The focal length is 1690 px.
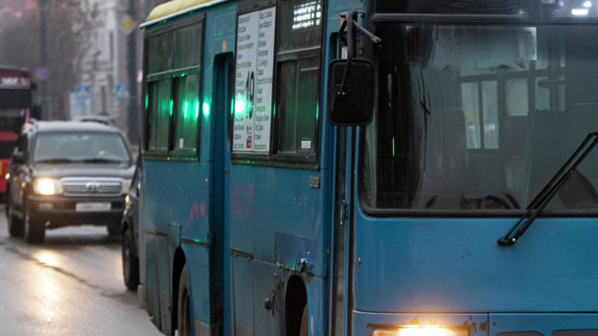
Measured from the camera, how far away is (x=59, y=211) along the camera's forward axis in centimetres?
2618

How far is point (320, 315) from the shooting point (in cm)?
744

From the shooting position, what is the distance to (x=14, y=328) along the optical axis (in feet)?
49.2

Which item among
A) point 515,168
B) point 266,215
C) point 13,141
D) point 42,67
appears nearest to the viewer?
point 515,168

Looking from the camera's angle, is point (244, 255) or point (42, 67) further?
point (42, 67)

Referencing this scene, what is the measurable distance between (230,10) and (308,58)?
5.84 ft

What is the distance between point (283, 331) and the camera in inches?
322

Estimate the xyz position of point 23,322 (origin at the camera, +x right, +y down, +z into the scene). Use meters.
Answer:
(-2.48, 1.40, 15.40)

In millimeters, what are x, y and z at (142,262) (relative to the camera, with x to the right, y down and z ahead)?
(-1147, 692, 12470)

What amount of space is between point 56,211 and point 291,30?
18.3 meters

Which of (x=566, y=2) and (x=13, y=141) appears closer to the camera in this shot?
(x=566, y=2)

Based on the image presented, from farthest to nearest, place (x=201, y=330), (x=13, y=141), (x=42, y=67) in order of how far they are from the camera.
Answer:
(x=42, y=67) → (x=13, y=141) → (x=201, y=330)

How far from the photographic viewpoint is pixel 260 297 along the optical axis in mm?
8728

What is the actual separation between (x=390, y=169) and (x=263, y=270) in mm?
1943

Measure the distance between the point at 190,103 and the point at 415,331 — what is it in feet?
13.5

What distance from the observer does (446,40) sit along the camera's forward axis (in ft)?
22.6

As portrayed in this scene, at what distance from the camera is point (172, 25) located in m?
11.4

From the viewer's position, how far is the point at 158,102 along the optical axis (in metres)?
11.9

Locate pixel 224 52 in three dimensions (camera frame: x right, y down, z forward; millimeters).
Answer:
(-427, -666, 9785)

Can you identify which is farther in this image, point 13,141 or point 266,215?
point 13,141

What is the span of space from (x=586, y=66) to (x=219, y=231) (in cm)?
352

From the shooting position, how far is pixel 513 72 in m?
6.87

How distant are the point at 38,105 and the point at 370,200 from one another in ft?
105
